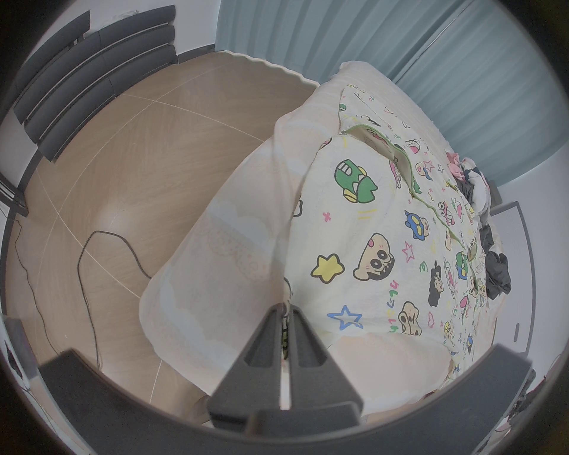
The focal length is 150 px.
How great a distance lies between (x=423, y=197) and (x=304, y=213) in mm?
228

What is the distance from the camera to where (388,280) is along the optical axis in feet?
0.37

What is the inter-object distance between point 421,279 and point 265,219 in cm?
17.3

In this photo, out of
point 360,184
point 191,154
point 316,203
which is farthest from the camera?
point 191,154

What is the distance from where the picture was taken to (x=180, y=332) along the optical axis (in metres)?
0.07

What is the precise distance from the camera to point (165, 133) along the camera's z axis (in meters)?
0.53

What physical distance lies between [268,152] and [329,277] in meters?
0.13

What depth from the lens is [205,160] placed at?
1.820 feet

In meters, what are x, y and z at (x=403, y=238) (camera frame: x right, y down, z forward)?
(0.122, 0.012, 0.133)

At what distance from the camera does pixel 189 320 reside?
77 millimetres

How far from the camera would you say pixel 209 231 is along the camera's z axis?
4.10 inches

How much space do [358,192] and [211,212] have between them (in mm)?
128

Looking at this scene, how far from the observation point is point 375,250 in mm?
118

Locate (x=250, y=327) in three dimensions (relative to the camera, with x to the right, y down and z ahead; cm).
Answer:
(-2.0, 6.0, 8.1)

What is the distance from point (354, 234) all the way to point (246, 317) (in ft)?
0.32

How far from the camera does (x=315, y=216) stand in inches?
4.24

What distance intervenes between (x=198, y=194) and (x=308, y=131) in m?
0.49

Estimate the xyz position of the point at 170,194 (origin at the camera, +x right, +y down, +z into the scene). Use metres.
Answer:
(-0.415, -0.122, 0.477)

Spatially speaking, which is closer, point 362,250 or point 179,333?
point 179,333

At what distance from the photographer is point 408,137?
279 mm

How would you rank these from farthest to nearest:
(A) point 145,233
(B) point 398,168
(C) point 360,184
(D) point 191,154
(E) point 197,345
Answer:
(D) point 191,154 → (A) point 145,233 → (B) point 398,168 → (C) point 360,184 → (E) point 197,345

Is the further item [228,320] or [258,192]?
[258,192]
